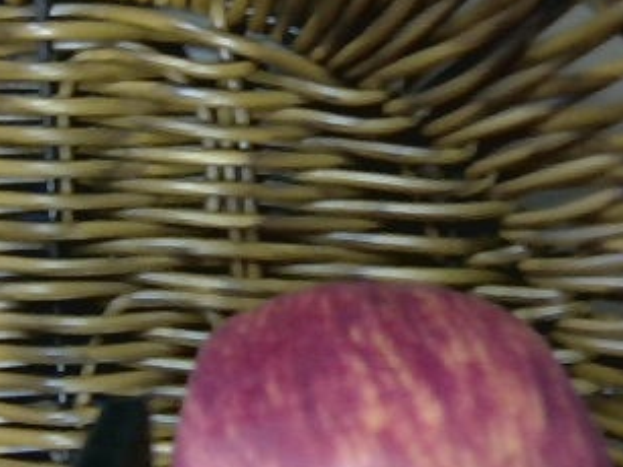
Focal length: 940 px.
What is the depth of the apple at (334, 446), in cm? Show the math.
Real size ≈ 4.7 cm
Endpoints: (175, 446), (603, 446)
Apparent size = 603 - 175 = 428 px
Depth = focal length × real size / apparent size = 940 × 4.7 / 428 = 10.3 cm
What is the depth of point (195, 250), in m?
0.150
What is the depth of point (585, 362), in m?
0.153
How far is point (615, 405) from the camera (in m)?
0.153
